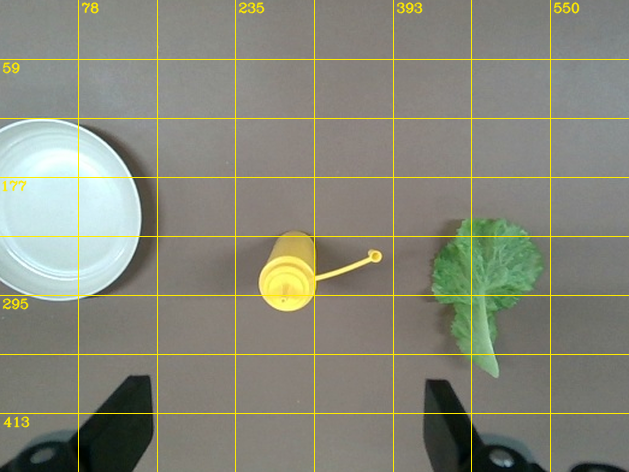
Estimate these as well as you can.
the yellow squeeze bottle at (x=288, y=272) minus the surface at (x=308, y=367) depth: -17 cm.
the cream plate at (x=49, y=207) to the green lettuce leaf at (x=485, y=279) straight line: 49 cm.
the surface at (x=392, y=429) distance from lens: 57 cm.
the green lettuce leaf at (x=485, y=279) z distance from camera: 50 cm.
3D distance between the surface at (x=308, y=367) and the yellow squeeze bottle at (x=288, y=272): 22 cm.
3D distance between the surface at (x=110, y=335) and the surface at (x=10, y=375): 14 cm.
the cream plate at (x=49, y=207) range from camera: 52 cm.
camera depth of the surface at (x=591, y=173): 50 cm.
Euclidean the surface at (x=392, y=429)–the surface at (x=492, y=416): 12 cm.
